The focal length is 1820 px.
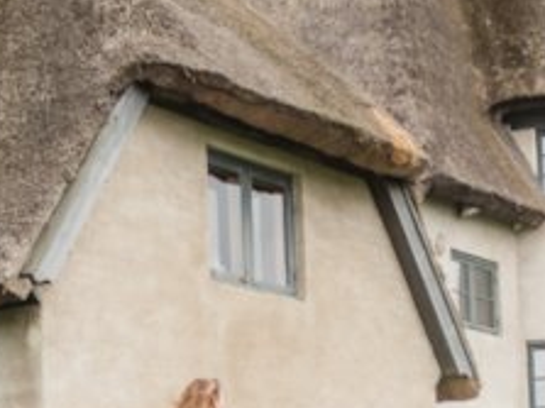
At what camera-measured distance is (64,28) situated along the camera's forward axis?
13.0m

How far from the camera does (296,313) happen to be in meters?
14.4

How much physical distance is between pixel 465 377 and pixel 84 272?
4853 mm

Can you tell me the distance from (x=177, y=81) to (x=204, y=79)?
0.66ft

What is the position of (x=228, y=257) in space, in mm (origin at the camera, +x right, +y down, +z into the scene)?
(-338, 414, 13992)

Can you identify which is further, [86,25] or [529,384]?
[529,384]

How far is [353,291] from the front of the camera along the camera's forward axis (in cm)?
1516

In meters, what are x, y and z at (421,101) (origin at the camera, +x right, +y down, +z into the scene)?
(1.65, -1.14, 20.17)

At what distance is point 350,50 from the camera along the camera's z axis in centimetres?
2094

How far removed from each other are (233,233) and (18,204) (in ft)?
8.79

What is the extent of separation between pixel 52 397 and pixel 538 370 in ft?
35.6

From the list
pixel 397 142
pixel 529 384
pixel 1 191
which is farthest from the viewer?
pixel 529 384

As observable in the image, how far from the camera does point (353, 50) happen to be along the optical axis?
20.9 meters

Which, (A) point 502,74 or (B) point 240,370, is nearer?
(B) point 240,370

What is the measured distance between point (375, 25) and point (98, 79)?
29.6 ft

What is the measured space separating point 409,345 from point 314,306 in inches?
57.7

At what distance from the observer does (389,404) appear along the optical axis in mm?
15334

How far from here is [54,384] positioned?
1198cm

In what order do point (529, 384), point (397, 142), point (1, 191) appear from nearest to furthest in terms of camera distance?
point (1, 191) < point (397, 142) < point (529, 384)

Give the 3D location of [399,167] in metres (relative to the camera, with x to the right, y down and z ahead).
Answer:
(1.06, -0.31, 15.15)

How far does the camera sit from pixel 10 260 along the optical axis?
1137 centimetres

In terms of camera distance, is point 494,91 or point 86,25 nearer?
point 86,25

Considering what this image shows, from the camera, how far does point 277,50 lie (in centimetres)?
1497
